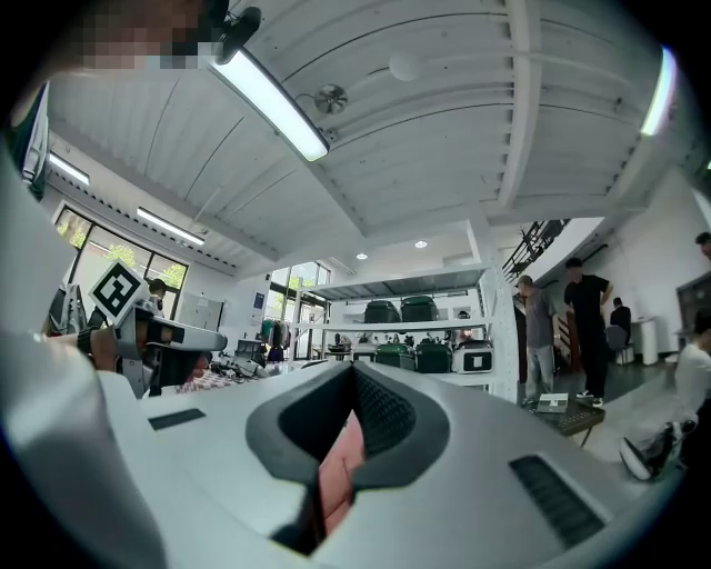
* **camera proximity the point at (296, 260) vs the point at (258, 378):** The point at (258, 378).
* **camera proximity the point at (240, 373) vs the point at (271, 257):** The point at (240, 373).
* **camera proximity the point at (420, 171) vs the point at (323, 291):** The point at (420, 171).
